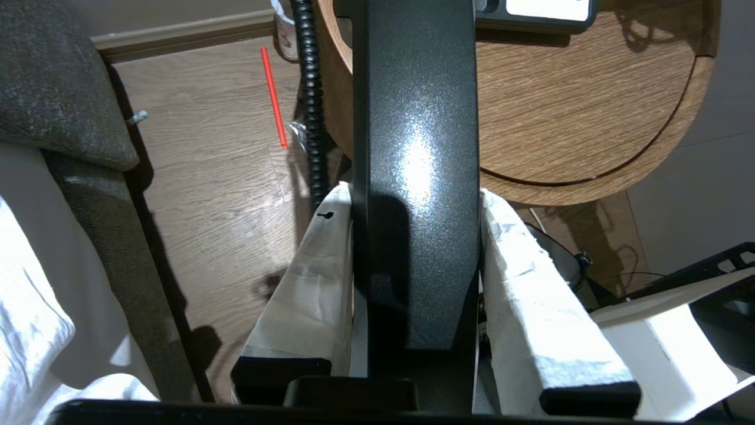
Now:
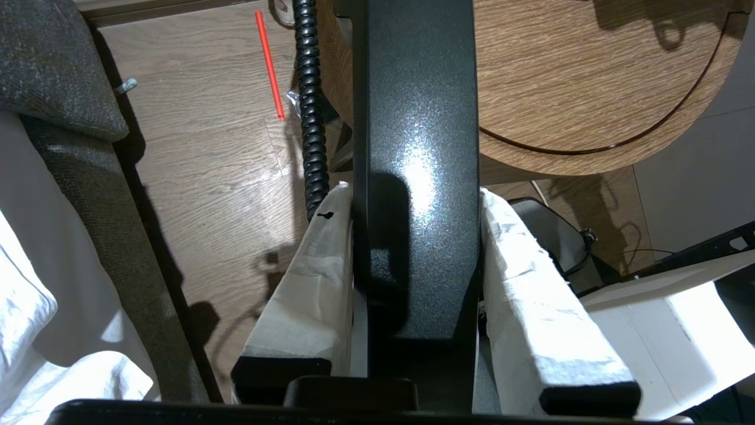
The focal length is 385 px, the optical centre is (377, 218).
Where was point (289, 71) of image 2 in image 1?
[293, 102]
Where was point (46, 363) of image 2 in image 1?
[61, 386]
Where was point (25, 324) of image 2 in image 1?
[46, 347]
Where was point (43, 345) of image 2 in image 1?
[59, 369]
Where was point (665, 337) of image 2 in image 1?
[646, 358]
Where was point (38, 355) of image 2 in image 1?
[54, 378]
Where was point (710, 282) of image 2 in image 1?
[685, 304]
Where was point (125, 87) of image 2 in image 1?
[136, 119]
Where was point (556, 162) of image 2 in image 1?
[541, 193]
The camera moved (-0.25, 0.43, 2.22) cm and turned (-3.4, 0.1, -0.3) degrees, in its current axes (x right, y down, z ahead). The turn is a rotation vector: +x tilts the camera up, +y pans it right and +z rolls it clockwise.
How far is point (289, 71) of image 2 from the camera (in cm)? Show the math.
In image 1: (293, 102)
Lens distortion: small
Corrected for the turn = (293, 102) rotated by (3.4, -0.1, 0.3) degrees = (291, 76)
Shift in y = 76 − 71 = 5 px, too small to triangulate
Depth by eye ≈ 81.5 cm
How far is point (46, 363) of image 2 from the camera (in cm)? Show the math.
In image 1: (61, 386)
Lens distortion: small
Corrected for the turn = (61, 386) rotated by (3.4, -0.1, 0.3) degrees = (67, 358)
Shift in x = 67 − 46 = 21 px
Pixels from centre = 67 − 377 = -310 px
Depth = (focal length × move right − pixels from centre × move ahead) ÷ shift = (385 × (-0.25) − (-310) × 2.22) ÷ 21 = (-96.25 − (-688.2)) ÷ 21 = 591.95 ÷ 21 = 28.2 cm
